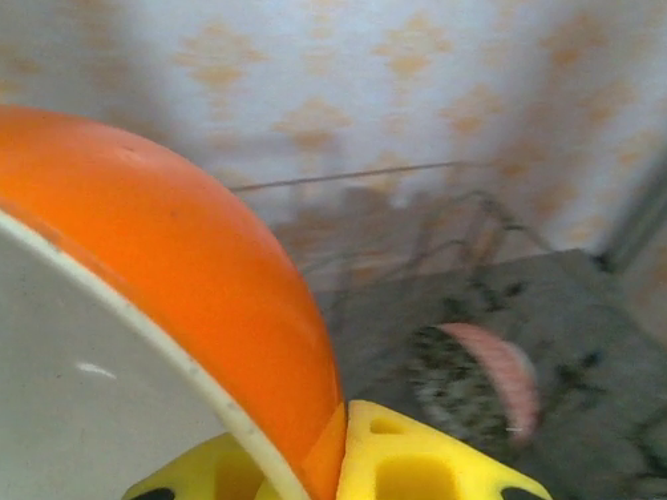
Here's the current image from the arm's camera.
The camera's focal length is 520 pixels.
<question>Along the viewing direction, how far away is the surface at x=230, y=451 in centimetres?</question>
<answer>7.3 cm</answer>
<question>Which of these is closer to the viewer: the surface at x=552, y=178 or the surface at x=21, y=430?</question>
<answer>the surface at x=21, y=430</answer>
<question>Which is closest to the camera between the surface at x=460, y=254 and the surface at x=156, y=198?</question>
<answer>the surface at x=156, y=198</answer>
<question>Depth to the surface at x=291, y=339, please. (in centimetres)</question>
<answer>7.3 cm</answer>
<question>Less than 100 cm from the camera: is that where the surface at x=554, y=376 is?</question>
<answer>yes</answer>
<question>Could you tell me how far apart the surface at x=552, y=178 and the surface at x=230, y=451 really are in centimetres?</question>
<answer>54.5 cm</answer>
